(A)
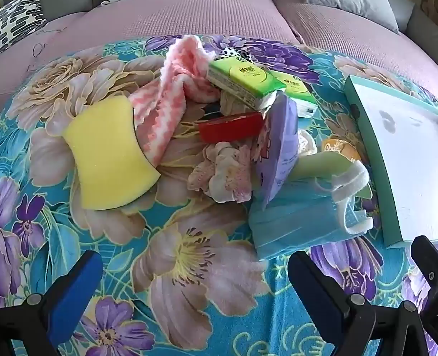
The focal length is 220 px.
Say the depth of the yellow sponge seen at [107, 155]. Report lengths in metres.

~0.173 m.

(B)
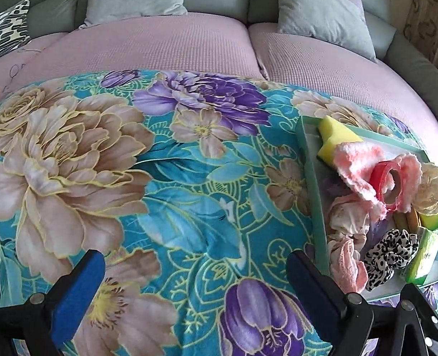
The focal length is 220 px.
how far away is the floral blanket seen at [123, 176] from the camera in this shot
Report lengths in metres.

~0.222 m.

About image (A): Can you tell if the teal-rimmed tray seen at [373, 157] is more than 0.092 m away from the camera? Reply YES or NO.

YES.

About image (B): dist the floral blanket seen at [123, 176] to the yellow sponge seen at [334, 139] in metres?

~0.237 m.

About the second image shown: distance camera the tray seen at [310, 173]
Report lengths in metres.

~0.225 m.

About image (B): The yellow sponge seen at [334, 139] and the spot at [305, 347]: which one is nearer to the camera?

The spot at [305, 347].

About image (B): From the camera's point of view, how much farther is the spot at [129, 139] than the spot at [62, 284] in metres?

~0.190 m.

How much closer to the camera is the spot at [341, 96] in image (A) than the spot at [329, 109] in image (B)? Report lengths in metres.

0.072 m.

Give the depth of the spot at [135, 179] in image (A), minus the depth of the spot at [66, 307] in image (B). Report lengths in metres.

0.120 m.

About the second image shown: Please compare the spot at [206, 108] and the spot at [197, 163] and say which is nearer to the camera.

The spot at [197, 163].

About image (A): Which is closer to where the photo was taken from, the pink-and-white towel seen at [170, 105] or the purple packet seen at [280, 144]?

The purple packet.

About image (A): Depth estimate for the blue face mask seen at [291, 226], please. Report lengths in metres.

~0.147 m.

